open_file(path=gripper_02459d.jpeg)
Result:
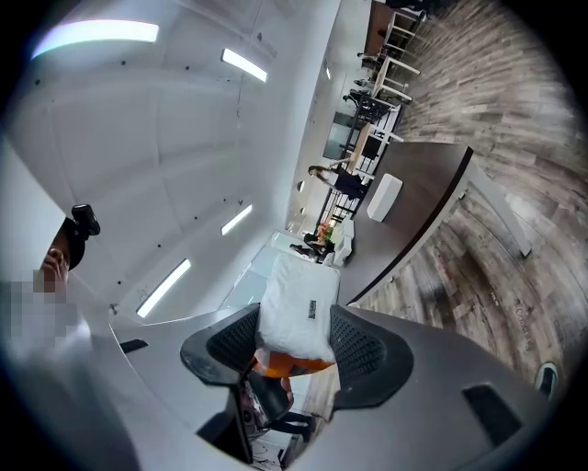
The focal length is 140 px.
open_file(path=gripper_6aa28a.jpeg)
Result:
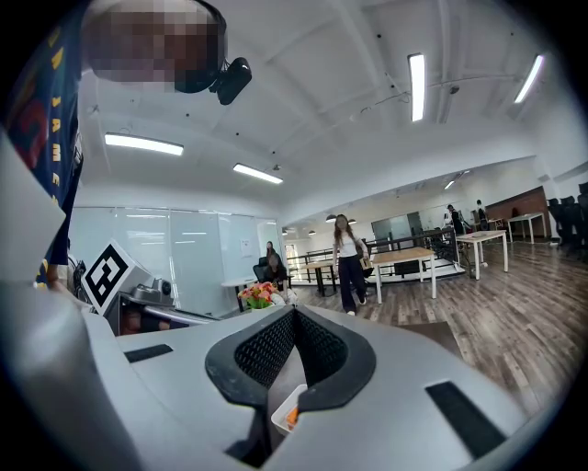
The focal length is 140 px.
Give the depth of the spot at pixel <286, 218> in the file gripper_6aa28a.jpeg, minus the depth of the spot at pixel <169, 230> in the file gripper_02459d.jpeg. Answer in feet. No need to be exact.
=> 7 ft
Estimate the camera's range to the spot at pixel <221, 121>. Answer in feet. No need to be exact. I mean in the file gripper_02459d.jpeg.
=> 8 ft
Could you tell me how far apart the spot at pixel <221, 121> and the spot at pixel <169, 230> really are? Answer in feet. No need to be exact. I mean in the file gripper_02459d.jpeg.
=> 9 ft
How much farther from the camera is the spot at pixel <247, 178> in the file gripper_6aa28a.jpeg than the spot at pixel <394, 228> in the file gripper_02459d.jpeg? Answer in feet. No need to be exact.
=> 10 ft
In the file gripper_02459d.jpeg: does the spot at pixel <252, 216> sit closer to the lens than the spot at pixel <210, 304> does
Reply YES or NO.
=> NO
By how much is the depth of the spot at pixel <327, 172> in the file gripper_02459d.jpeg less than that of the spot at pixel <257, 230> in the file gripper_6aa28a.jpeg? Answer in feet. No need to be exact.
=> 4 ft
